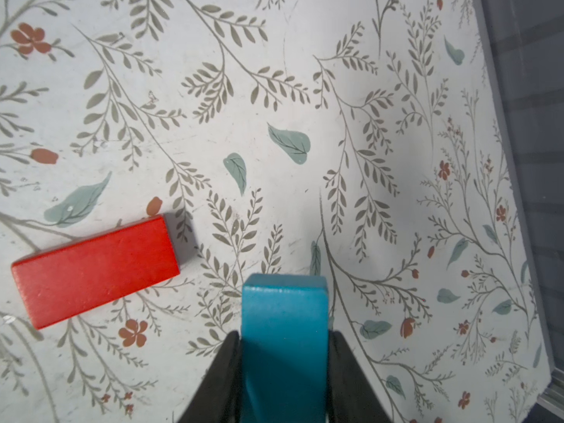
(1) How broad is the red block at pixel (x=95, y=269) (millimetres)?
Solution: roughly 29 mm
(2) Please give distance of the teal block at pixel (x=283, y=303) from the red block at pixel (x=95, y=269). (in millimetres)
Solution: roughly 94 mm
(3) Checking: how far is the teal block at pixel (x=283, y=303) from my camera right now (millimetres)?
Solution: roughly 81 mm
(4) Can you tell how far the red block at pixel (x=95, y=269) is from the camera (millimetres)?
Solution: roughly 119 mm
